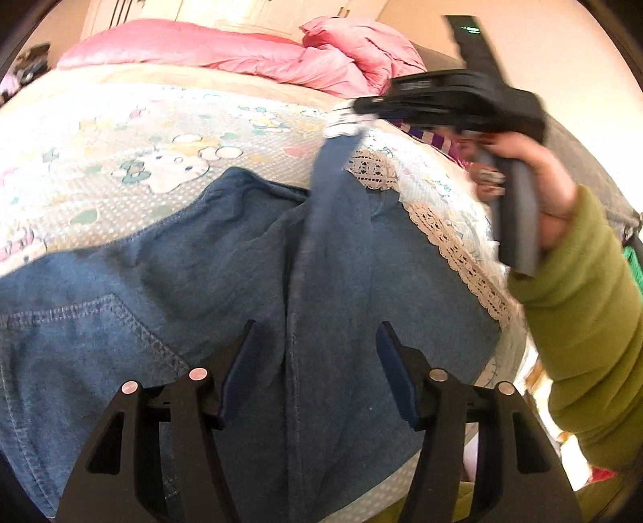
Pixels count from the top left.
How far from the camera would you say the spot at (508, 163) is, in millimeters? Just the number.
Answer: 131
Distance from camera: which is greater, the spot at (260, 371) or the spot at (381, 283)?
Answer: spot at (381, 283)
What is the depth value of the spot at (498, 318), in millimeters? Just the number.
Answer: 236
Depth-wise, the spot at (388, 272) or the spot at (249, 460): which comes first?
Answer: spot at (249, 460)
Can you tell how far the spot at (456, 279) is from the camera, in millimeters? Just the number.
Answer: 250
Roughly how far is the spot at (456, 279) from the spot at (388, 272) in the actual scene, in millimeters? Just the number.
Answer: 109
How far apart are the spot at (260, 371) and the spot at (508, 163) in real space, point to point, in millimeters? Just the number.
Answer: 212
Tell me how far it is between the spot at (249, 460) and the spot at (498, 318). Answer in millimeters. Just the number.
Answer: 292
